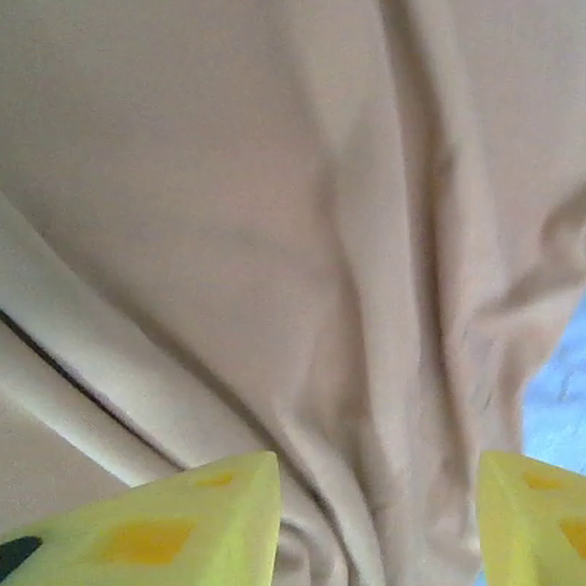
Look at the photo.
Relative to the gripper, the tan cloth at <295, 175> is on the left.
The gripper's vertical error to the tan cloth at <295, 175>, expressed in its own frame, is 2.4 cm up.
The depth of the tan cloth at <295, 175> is 16.3 cm.
